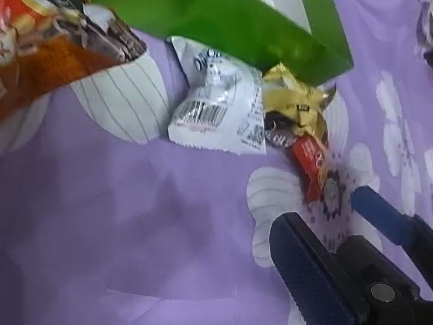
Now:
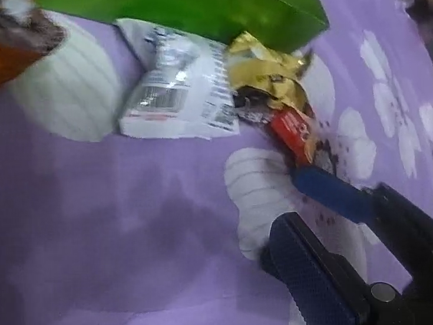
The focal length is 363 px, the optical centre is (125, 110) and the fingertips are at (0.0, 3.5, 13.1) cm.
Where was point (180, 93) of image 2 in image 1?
[221, 110]
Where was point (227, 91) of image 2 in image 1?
[260, 114]
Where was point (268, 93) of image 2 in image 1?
[294, 120]
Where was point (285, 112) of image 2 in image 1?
[305, 139]
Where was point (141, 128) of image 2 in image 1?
[184, 137]
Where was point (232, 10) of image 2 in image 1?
[270, 41]
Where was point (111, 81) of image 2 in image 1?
[160, 91]
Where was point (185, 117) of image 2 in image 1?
[222, 131]
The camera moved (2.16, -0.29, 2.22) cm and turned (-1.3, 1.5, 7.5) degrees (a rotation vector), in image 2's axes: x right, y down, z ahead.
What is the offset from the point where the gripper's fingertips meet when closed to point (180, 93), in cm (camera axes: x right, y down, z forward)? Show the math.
In image 1: (221, 110)
Lens distortion: too large to triangulate
Depth by eye ≈ 18.3 cm
Right of the camera = (x - centre x) · depth / focal length = (180 - 125) · 18.3 / 363 = 2.8 cm
Down from the camera = (y - centre y) · depth / focal length = (93 - 110) · 18.3 / 363 = -0.9 cm
From the fingertips = (right, down, depth) - fingertips = (2.8, -0.9, 18.3) - (0.0, 3.5, 13.1) = (2.8, -4.4, 5.2) cm
Would the fingertips close on that exact spot? no
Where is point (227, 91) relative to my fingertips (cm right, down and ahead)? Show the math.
In image 1: (260, 114)
Lens distortion: too large to triangulate
Depth by eye ≈ 19.0 cm
Right of the camera ≈ 5.5 cm
Down from the camera ≈ -1.0 cm
From the fingertips = (right, down, depth) - fingertips = (5.5, -1.0, 19.0) - (0.0, 3.5, 13.1) = (5.5, -4.5, 5.9) cm
Would the fingertips close on that exact spot? no
